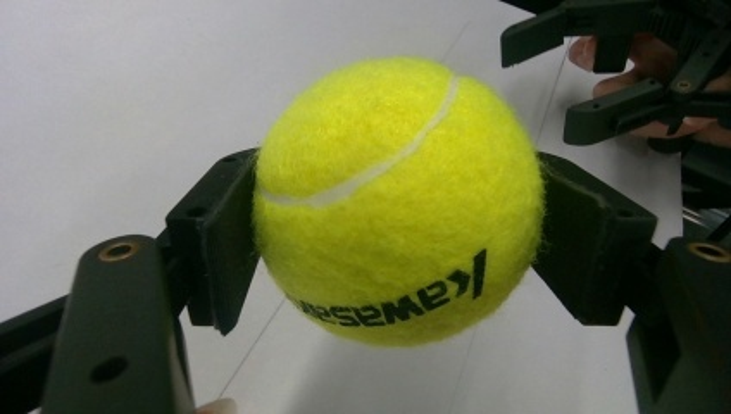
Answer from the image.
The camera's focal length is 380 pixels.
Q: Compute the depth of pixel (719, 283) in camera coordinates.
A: Approximately 6.1 cm.
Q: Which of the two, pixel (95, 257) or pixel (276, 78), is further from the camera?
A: Pixel (276, 78), it's more distant.
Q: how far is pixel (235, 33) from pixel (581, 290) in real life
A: Around 29.9 cm.
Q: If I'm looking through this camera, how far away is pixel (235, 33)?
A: That's 29.1 cm.
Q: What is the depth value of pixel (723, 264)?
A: Estimated at 6.5 cm.
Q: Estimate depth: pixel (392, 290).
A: I'd estimate 7.6 cm.
